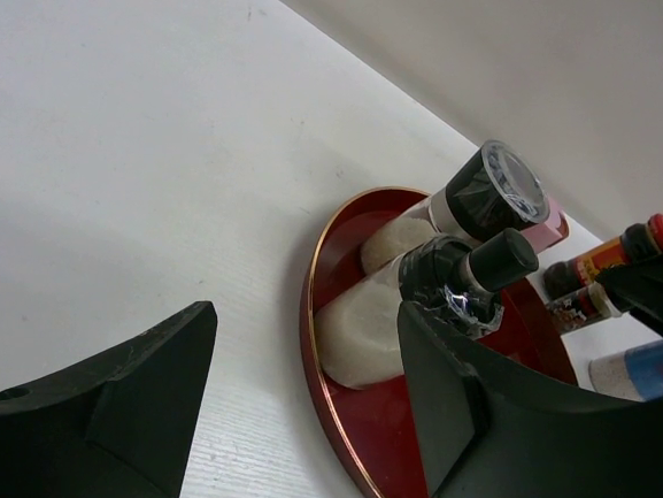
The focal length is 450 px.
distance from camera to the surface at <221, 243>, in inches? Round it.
It's roughly 12 in from the lens.
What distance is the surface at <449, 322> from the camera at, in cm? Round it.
The depth is 22 cm.
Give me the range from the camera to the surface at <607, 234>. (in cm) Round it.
Roughly 75 cm.
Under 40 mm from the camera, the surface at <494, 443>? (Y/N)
N
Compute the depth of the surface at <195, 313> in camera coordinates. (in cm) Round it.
Close to 13 cm.
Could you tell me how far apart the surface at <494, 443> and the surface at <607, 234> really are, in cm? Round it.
Somewhere around 81 cm.
